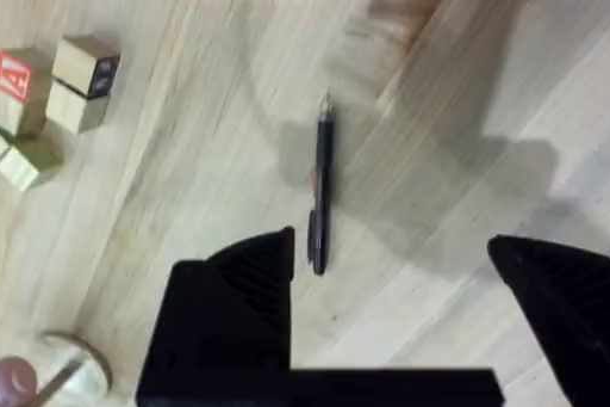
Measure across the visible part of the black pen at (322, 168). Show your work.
Actual size ≈ 13.6 cm
Edge pixels: (315, 273), (328, 100)
Size in pixels = √((328 - 315)² + (273 - 100)²) = 173 px
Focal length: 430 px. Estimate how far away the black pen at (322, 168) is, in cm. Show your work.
Depth = focal length × actual size / size in pixels = 430 × 13.6 / 173 = 33.8 cm
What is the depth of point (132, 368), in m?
0.459
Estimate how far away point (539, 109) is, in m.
0.280
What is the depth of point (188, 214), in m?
0.369
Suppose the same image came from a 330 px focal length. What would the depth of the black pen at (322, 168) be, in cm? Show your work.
Depth = focal length × actual size / size in pixels = 330 × 13.6 / 173 = 25.9 cm
